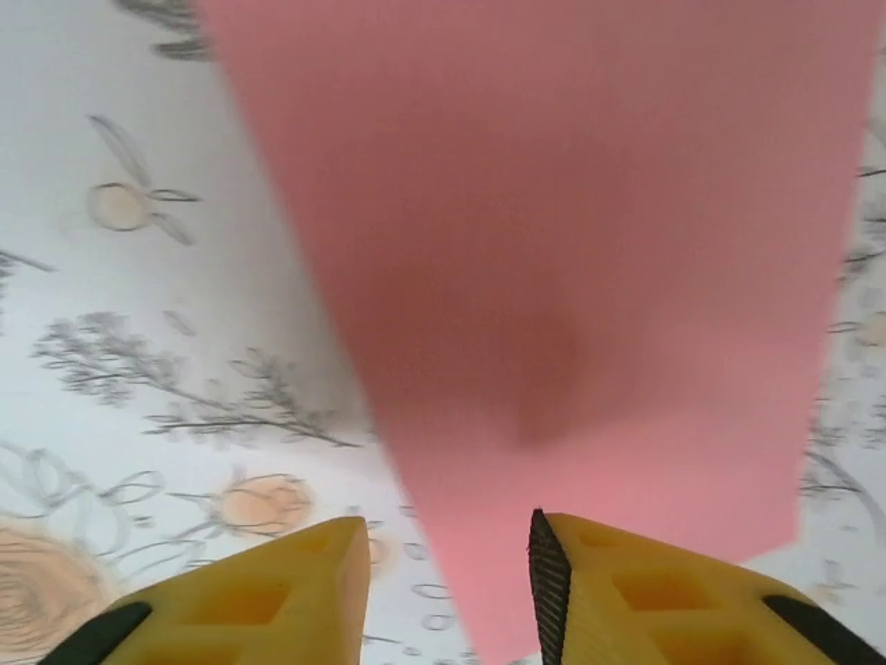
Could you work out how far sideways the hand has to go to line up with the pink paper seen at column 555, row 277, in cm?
2.0cm to the right
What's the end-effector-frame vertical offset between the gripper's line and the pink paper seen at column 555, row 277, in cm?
3.7cm up
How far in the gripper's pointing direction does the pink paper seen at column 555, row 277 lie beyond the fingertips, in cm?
3.0cm
